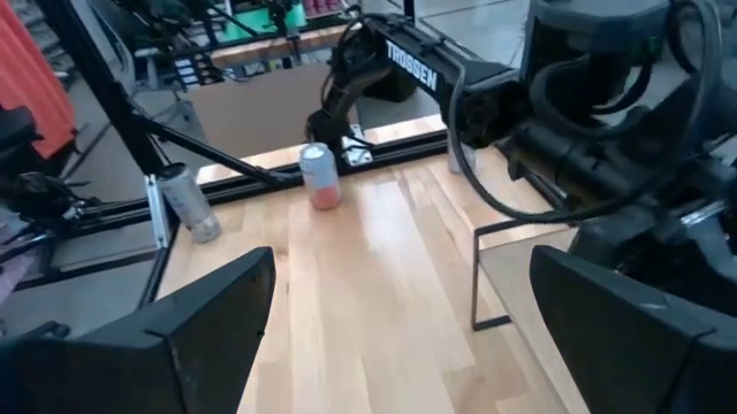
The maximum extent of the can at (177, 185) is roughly 6.3 in.
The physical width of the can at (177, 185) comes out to 2.2 in.
